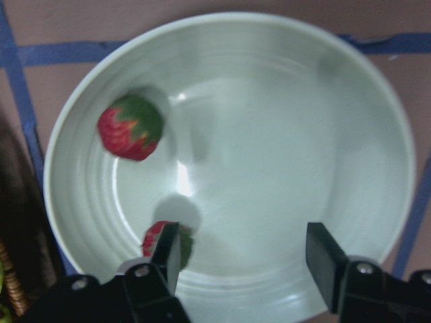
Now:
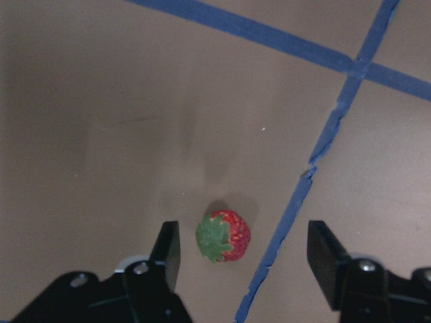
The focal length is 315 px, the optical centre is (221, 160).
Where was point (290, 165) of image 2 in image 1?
out of view
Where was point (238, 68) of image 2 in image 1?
out of view
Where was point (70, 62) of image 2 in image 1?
out of view
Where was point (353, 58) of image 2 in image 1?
out of view
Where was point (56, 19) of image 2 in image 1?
out of view
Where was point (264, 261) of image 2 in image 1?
out of view
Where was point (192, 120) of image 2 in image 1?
out of view
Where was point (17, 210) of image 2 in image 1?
out of view
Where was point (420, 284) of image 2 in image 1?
on the gripper
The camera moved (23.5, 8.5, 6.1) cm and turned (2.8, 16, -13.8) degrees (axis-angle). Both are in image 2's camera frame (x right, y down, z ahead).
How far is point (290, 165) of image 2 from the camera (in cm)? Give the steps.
Same point in image 1: out of view, so can't triangulate
Estimated depth ~ 20.0 cm
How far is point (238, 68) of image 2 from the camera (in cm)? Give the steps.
Same point in image 1: out of view, so can't triangulate
Estimated depth ~ 17.2 cm
